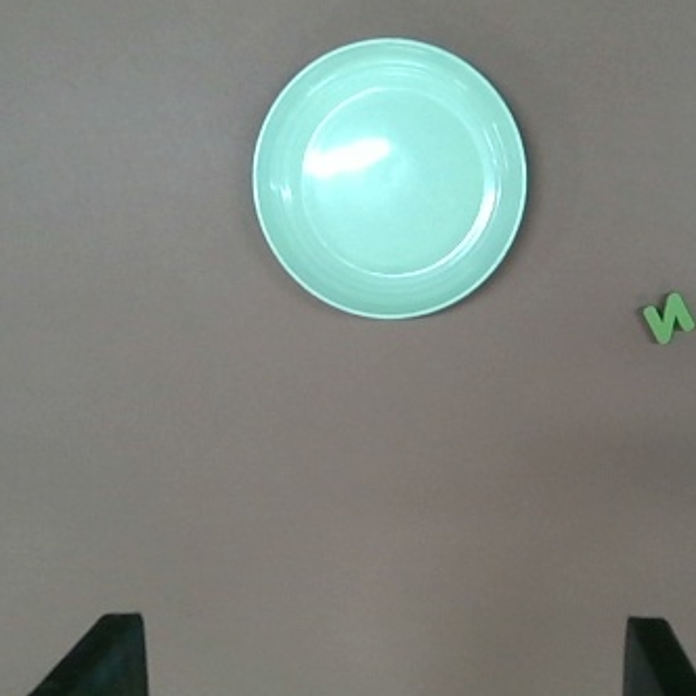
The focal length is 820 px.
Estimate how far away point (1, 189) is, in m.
0.628
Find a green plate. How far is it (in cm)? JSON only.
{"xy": [388, 177], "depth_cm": 60.9}
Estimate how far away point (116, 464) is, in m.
0.663
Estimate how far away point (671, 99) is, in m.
0.594
